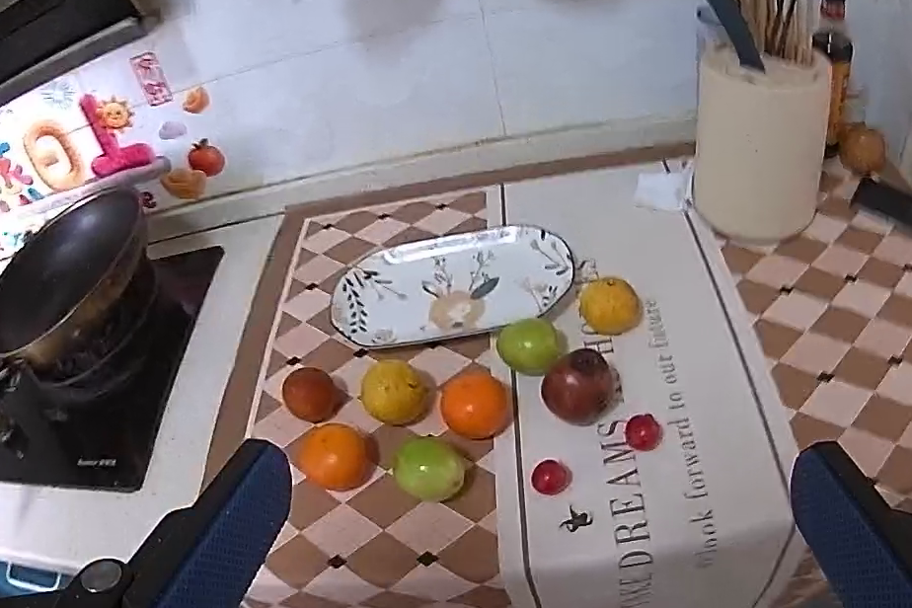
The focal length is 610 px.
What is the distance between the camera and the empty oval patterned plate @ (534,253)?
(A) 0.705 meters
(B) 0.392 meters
(A) 0.705 meters

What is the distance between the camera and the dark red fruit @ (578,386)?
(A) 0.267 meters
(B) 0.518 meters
(B) 0.518 meters

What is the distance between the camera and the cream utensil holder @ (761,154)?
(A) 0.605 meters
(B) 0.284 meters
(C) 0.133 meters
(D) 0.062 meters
(A) 0.605 meters

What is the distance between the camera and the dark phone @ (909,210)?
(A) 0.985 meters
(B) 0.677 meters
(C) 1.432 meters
(B) 0.677 meters

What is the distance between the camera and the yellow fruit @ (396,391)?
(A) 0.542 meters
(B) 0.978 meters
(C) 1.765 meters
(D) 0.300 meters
(A) 0.542 meters

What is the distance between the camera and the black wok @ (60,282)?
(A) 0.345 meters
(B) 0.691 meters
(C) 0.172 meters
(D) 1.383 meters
(B) 0.691 meters

